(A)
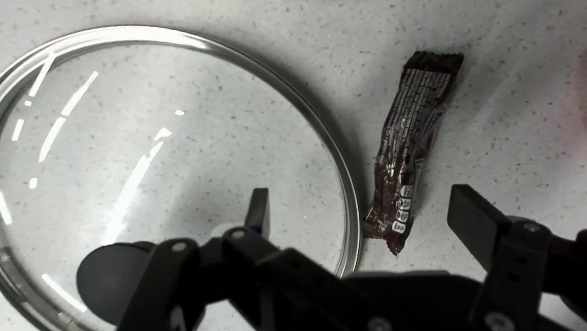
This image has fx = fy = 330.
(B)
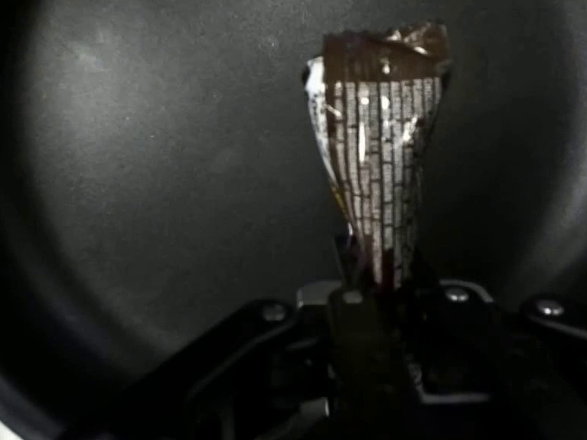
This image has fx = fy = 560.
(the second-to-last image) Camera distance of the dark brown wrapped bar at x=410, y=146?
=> Its depth is about 193 mm.
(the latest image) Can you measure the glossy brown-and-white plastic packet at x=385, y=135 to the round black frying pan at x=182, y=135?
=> It's about 112 mm.
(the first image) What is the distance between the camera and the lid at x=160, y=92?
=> I'd say 216 mm.
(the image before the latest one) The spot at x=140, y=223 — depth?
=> Looks like 249 mm.
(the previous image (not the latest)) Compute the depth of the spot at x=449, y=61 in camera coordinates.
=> 188 mm, roughly.
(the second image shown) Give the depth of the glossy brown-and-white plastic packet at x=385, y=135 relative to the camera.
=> Depth: 129 mm.
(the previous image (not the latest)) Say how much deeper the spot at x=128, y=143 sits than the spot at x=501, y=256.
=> 136 mm.
